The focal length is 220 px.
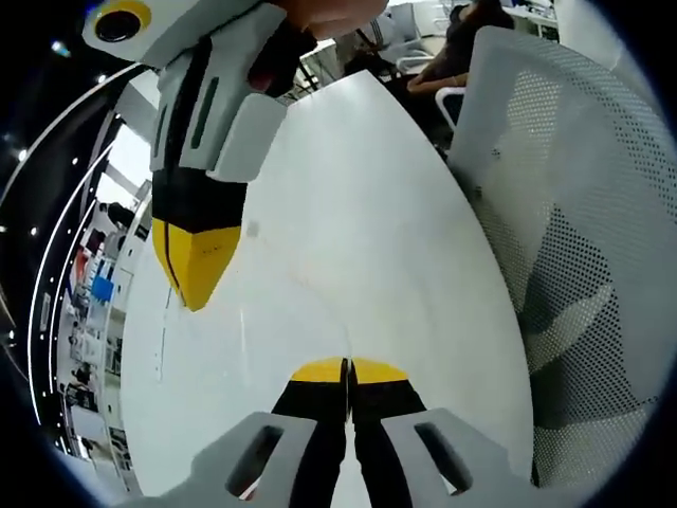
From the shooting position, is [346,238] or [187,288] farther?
[346,238]

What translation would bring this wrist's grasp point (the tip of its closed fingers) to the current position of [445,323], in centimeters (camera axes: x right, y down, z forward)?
(8.3, 0.3, 3.7)

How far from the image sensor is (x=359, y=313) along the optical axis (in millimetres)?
198

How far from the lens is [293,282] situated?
248mm

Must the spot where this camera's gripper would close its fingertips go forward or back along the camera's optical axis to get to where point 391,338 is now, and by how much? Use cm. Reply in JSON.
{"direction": "forward", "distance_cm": 5.1}

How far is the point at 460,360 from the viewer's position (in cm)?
14.3

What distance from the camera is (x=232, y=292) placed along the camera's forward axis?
0.951 feet

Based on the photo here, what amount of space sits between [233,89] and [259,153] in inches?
0.97

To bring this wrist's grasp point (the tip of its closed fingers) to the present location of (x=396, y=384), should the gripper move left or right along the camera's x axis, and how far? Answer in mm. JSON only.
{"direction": "right", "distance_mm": 23}

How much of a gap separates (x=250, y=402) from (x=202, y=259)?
0.706 ft

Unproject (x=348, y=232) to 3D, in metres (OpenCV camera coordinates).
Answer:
(0.004, -0.026, 0.244)

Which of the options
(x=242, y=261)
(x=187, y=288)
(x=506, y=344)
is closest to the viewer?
(x=187, y=288)

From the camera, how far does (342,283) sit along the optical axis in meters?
0.22

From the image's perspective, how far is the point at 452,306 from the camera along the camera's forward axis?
0.539 feet

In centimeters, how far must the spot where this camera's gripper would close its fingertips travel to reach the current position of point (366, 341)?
6.7

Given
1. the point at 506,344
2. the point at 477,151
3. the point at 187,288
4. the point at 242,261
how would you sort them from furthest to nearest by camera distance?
the point at 242,261
the point at 477,151
the point at 506,344
the point at 187,288

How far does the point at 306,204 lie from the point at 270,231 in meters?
0.07

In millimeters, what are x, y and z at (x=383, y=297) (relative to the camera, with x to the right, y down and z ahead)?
(34, 37, 195)

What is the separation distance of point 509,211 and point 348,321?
182 mm

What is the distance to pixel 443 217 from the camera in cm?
20.1

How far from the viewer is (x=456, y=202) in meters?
0.20

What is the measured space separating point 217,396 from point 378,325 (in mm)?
243

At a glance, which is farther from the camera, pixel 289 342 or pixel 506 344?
pixel 289 342

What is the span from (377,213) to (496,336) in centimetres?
17.0

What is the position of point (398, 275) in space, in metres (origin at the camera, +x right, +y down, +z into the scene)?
(0.048, 0.017, 0.198)

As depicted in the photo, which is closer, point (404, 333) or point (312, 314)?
point (404, 333)

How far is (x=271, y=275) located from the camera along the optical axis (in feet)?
0.88
